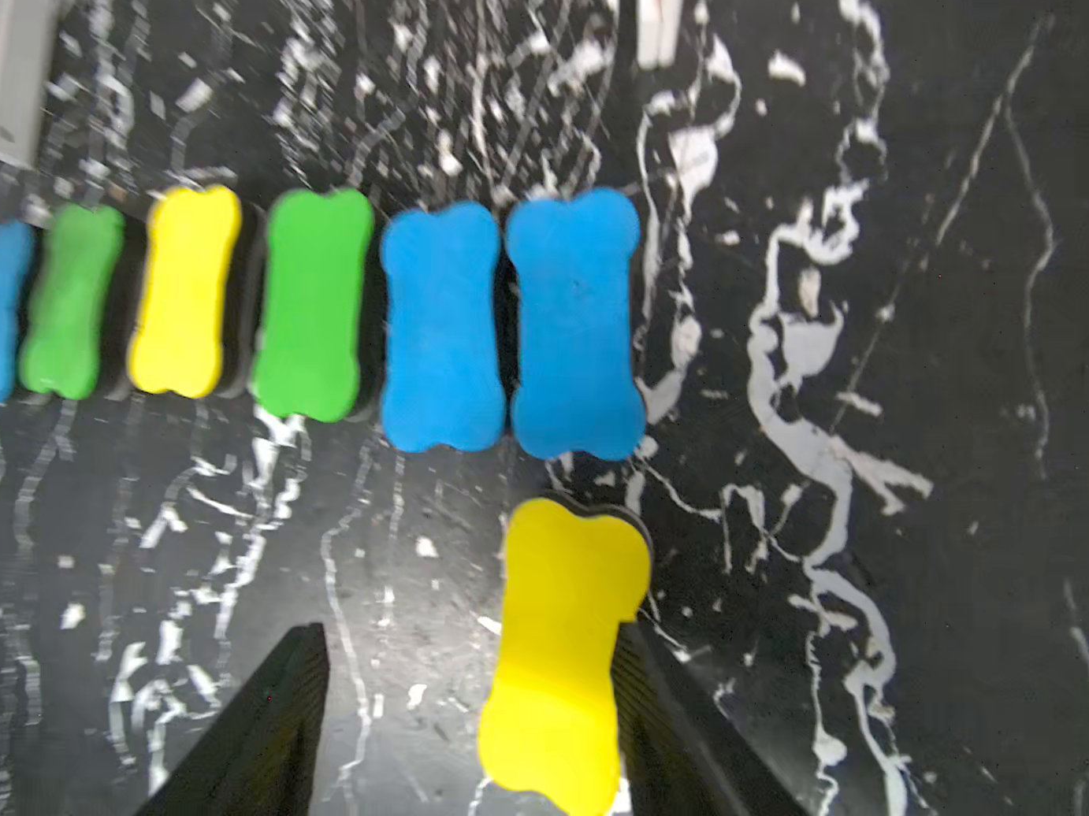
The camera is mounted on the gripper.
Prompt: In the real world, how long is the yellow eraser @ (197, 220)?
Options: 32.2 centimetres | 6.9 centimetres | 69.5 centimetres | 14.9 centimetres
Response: 6.9 centimetres

